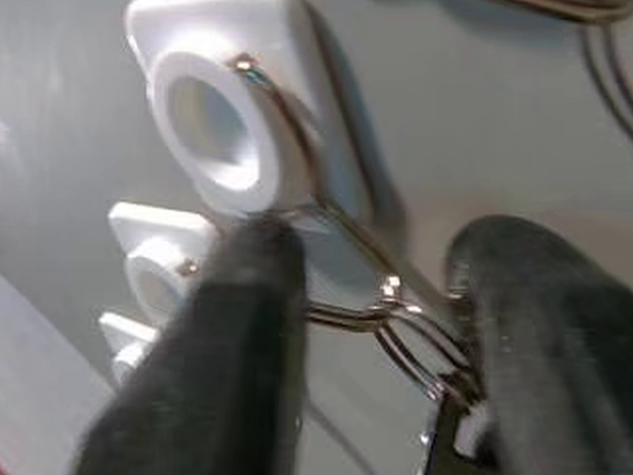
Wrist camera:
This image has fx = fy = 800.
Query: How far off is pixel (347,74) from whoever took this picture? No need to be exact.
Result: Relative to the camera, pixel (347,74) sits at a depth of 11 centimetres.
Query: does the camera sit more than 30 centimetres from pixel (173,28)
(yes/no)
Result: No
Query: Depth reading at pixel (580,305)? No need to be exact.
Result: Along the camera's viewing axis, pixel (580,305) is 8 centimetres out.
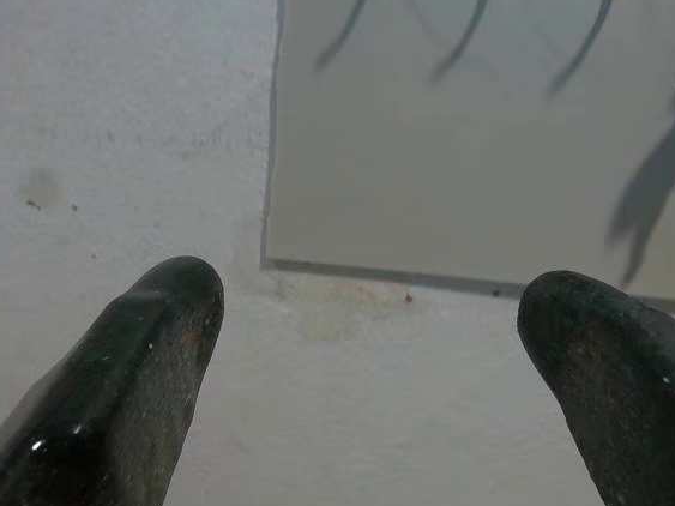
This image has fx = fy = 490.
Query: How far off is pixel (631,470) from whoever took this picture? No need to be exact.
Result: Relative to the camera, pixel (631,470) sits at a depth of 7 centimetres.
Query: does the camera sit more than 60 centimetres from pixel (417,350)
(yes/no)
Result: No
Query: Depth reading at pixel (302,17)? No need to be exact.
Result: Along the camera's viewing axis, pixel (302,17) is 25 centimetres out.
